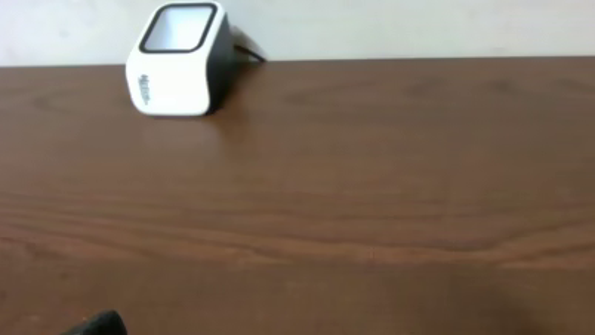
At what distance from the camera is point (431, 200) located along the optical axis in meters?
0.365

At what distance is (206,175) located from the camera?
0.432 metres

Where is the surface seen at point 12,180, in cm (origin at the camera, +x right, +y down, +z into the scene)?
(-25.2, 1.1, 46.5)

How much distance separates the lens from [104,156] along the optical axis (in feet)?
1.569

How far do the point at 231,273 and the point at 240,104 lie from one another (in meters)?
0.253

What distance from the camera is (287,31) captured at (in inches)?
24.14

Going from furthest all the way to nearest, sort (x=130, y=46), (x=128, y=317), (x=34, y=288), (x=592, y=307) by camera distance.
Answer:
(x=130, y=46), (x=34, y=288), (x=128, y=317), (x=592, y=307)

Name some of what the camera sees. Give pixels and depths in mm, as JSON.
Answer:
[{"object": "scanner", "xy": [176, 58], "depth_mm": 500}]

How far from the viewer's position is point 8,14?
678 mm

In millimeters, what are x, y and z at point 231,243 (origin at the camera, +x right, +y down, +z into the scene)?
(-46, 55, 356)

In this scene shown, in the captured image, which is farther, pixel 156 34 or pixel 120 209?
pixel 156 34

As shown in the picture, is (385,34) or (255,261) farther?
(385,34)

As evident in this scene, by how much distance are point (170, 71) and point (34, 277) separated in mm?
234

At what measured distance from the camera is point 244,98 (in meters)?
0.550

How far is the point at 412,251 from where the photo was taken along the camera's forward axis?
0.323 metres

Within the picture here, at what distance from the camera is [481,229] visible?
0.331 m

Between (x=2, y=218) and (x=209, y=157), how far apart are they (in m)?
0.167

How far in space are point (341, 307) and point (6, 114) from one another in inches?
18.62
